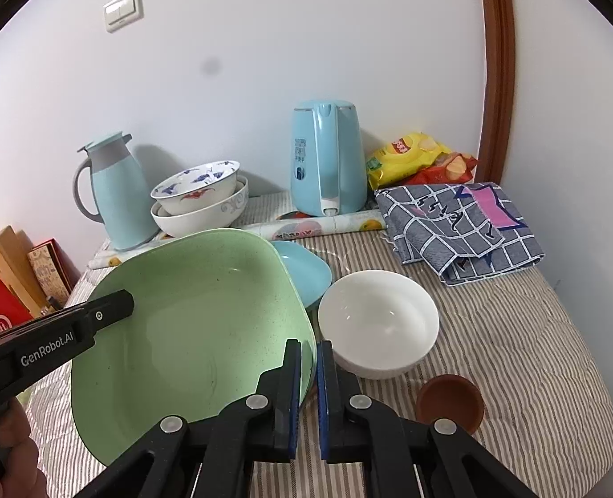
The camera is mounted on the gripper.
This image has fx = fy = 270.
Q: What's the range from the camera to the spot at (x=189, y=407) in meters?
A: 0.129
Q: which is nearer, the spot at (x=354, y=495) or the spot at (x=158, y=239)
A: spot at (x=354, y=495)
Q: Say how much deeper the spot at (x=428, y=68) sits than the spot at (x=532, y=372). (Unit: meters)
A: 0.242
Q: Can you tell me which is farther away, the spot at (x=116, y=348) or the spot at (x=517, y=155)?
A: spot at (x=517, y=155)
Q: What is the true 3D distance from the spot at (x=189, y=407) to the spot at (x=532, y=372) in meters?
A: 0.364
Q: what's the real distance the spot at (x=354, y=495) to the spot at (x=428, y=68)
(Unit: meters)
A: 0.725
